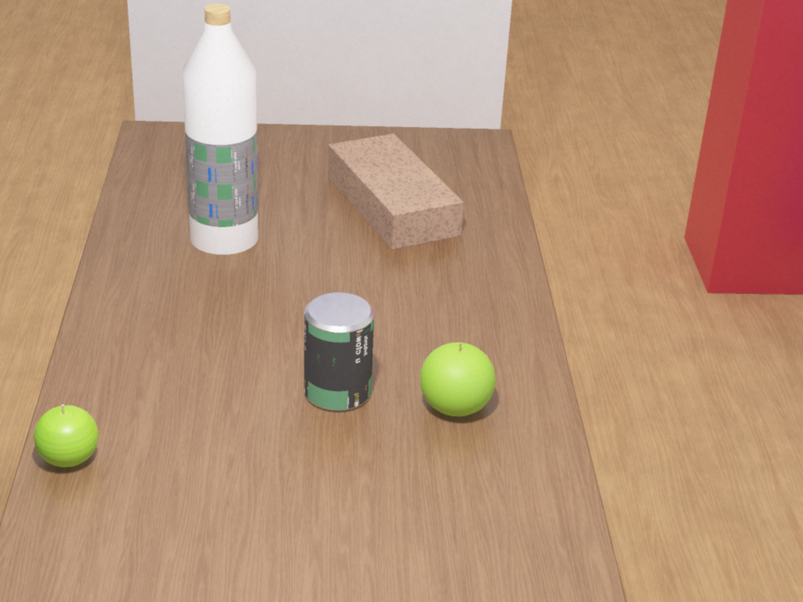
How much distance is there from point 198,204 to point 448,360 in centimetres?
44.6

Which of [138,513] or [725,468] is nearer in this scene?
[138,513]

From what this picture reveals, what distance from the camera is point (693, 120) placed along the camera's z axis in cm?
371.8

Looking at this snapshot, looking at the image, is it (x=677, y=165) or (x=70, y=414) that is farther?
(x=677, y=165)

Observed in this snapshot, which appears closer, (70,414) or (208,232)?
(70,414)

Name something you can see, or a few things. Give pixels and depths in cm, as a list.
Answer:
- bottle (221, 139): 164.6 cm

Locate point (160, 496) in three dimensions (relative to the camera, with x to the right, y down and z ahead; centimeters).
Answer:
(-23.8, 19.3, 134.3)

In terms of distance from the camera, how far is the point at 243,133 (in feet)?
5.432

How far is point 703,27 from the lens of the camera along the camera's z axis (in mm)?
4309

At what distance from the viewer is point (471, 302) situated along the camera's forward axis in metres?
1.665

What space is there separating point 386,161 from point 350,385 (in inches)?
19.51

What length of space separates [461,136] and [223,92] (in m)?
0.531

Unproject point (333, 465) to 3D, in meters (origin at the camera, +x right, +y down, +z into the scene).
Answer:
(-0.069, 0.168, 1.394)

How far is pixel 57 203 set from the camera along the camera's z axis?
3.176 m

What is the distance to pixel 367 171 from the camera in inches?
72.13

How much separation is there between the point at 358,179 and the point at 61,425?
0.621 meters

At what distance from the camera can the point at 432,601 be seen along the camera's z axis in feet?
4.065

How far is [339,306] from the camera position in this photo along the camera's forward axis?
1.444 m
